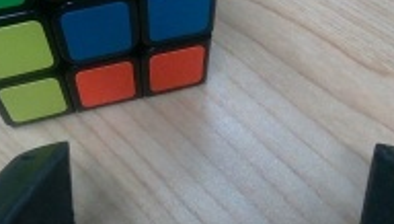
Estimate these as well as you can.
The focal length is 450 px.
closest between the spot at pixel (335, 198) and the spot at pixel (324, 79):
The spot at pixel (335, 198).
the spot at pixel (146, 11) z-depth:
9.9 cm.
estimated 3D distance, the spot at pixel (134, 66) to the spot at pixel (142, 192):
3.1 cm.
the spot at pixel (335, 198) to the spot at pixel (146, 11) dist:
6.3 cm.
